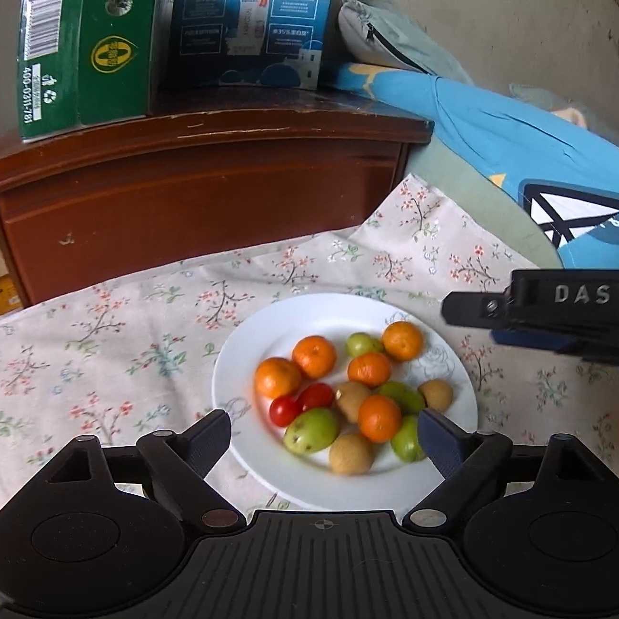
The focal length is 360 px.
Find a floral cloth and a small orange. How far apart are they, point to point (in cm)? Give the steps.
Floral cloth: at (116, 360), depth ~ 25.8 cm
Small orange: at (277, 377), depth ~ 24.1 cm
Gap in the image plane ~ 14.1 cm
Depth gap = 25.8 - 24.1 = 1.7 cm
Straight-line distance = sqrt(gap in the image plane**2 + depth gap**2) = sqrt(14.1**2 + 1.7**2) = 14.2 cm
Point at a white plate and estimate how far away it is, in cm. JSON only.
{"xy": [394, 484], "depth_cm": 21.3}
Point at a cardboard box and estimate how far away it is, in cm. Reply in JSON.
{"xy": [222, 42], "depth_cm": 37.7}
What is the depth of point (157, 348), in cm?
27.6
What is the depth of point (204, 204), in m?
0.312
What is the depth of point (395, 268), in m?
0.405
